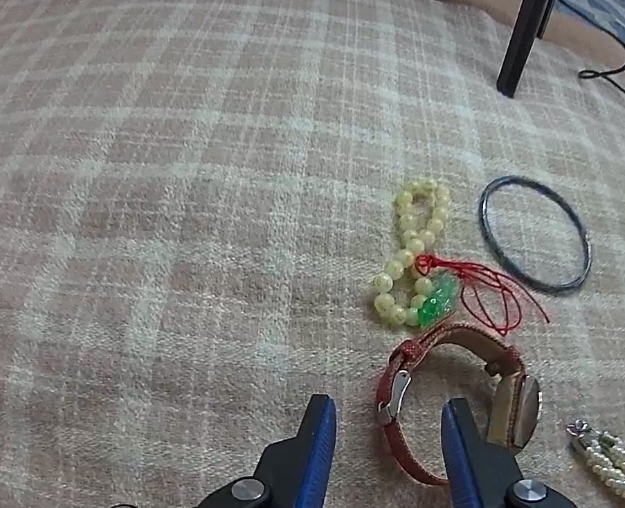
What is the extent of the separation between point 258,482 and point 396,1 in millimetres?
350

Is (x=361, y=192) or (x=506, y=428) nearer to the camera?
(x=506, y=428)

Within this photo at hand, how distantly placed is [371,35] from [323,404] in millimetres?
253

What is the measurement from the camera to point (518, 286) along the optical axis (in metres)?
0.178

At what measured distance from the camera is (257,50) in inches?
9.46

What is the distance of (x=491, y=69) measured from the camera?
0.276m

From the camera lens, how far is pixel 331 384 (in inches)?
5.78

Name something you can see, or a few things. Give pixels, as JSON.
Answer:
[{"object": "brown-strapped watch", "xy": [453, 393]}, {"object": "yellow bead bracelet", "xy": [414, 251]}, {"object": "dark bangle", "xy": [536, 234]}]

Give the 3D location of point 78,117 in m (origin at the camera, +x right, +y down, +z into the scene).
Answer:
(-0.128, -0.075, 0.197)

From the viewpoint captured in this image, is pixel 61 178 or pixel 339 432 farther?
pixel 61 178

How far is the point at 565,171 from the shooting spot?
226 mm

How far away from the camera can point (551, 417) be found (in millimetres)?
147

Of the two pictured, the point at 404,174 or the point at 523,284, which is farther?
the point at 404,174

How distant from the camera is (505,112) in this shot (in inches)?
9.71

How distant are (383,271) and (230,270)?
6.1 centimetres

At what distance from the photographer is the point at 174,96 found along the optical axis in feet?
0.693

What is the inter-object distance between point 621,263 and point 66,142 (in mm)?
307

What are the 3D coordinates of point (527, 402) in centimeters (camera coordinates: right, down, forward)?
(7.5, 5.2, 13.1)
